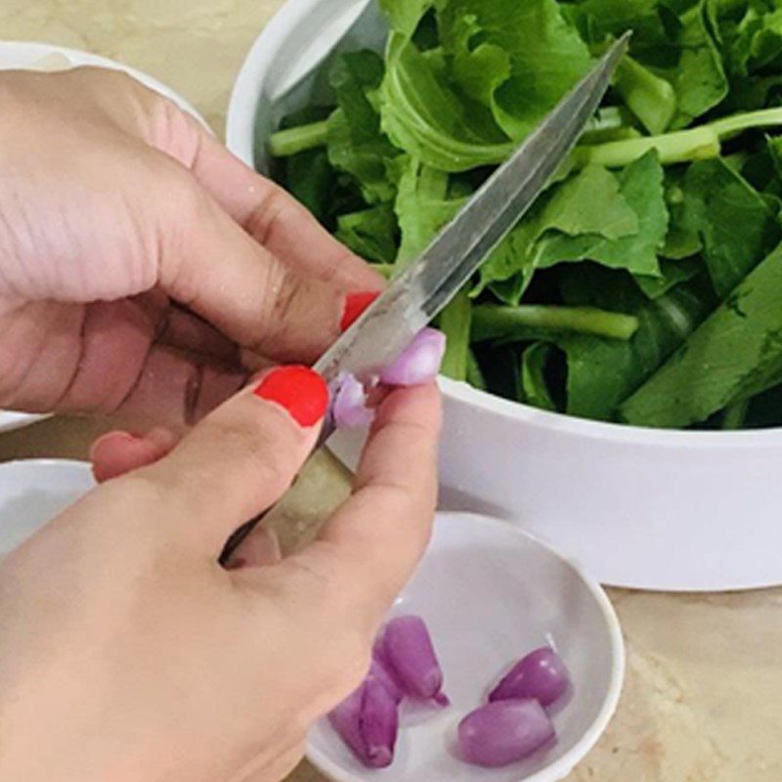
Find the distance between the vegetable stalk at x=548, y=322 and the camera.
Close to 73.0 centimetres.
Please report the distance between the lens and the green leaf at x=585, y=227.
Approximately 70.1 centimetres.
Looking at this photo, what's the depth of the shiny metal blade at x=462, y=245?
I'd estimate 65.7 centimetres.
